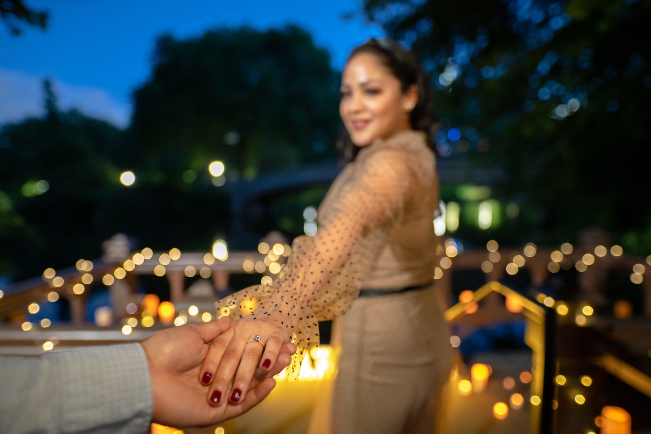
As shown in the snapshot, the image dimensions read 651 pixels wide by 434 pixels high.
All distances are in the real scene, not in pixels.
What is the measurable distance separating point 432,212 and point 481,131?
17.3 ft

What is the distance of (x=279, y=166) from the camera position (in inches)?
918

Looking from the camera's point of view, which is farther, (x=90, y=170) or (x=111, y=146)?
(x=111, y=146)

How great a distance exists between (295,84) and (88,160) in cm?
1157

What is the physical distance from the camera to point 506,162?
250 inches

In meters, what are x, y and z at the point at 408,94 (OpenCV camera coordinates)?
(0.31, -0.45, 1.42)

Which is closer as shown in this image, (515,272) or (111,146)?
(515,272)

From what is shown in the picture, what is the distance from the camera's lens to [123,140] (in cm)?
1830

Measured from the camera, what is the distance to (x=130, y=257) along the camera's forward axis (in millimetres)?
3719

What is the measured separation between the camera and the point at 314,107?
21.3m

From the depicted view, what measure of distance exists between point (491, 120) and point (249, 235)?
57.4 ft

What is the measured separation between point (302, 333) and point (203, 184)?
2108 centimetres

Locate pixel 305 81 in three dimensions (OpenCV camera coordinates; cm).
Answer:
(-112, -773, 2188)

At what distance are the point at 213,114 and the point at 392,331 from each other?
1950cm

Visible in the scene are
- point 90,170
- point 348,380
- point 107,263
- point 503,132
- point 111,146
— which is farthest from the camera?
point 111,146

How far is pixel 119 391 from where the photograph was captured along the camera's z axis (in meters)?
0.66

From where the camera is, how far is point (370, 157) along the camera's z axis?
1.13m

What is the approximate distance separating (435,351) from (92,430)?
0.98 metres

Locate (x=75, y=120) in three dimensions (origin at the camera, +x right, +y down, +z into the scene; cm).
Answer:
(-989, -384, 1521)

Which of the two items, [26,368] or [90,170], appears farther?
[90,170]

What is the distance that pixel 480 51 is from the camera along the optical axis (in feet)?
16.3

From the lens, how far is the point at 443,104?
5.34 meters

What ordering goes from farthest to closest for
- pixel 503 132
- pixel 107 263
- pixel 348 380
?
1. pixel 503 132
2. pixel 107 263
3. pixel 348 380
